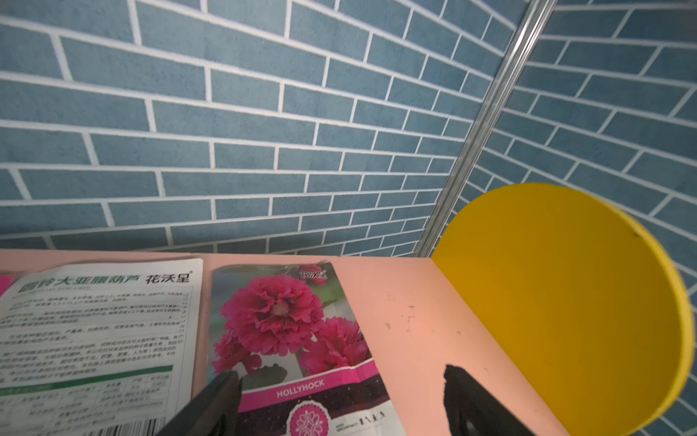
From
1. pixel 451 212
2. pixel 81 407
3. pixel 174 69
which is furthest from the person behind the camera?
pixel 451 212

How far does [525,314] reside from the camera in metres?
0.212

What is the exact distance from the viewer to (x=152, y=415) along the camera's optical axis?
0.131 metres

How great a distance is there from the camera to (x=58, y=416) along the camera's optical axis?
4.77 inches

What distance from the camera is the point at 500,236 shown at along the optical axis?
23.8 cm

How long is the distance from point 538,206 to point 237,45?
35.3 cm

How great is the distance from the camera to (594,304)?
17.0cm

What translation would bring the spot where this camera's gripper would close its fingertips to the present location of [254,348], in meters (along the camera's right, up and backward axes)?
(-0.061, -0.026, -0.079)

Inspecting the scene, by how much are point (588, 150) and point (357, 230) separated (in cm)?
45.2

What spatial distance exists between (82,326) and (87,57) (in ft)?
0.799

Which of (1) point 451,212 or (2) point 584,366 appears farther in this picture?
(1) point 451,212

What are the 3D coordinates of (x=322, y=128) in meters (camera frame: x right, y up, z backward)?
(-0.030, 0.160, -0.396)

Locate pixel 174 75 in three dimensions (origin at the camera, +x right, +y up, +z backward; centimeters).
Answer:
(-18.7, 16.7, -27.4)

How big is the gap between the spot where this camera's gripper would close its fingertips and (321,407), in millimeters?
81

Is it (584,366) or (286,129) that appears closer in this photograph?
(584,366)

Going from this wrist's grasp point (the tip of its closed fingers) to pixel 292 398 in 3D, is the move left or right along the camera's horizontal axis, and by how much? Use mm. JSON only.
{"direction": "left", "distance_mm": 31}

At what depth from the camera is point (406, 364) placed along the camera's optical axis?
195 mm

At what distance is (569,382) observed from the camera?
0.181 metres

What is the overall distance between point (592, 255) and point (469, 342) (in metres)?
0.114

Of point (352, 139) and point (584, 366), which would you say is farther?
point (352, 139)

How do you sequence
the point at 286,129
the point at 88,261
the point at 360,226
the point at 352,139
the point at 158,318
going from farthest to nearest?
1. the point at 360,226
2. the point at 352,139
3. the point at 286,129
4. the point at 88,261
5. the point at 158,318

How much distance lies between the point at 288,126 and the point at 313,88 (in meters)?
0.063

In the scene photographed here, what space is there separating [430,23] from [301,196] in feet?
1.096

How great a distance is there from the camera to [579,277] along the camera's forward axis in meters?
0.178

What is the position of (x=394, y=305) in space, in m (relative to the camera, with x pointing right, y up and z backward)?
(0.053, -0.066, -0.242)

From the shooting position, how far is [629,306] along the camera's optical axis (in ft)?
0.509

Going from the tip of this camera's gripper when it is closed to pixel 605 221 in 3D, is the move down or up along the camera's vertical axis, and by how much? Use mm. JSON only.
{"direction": "up", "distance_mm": 58}
